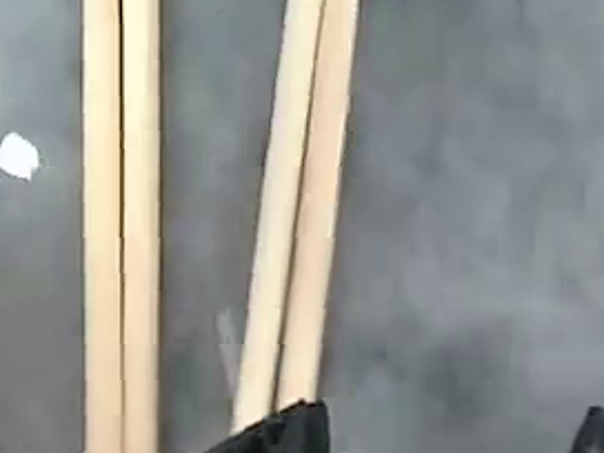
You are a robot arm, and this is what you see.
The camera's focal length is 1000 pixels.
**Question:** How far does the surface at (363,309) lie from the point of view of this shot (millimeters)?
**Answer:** It's about 166 millimeters away.

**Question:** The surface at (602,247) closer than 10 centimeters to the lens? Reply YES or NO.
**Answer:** NO

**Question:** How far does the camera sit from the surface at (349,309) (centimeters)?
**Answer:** Roughly 16.6 centimeters.

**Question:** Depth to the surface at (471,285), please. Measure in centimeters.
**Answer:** The surface at (471,285) sits about 16.5 centimeters away.

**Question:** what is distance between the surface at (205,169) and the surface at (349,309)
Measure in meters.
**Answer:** ~0.033 meters

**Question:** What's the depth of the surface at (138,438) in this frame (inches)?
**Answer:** It's 6.5 inches away.

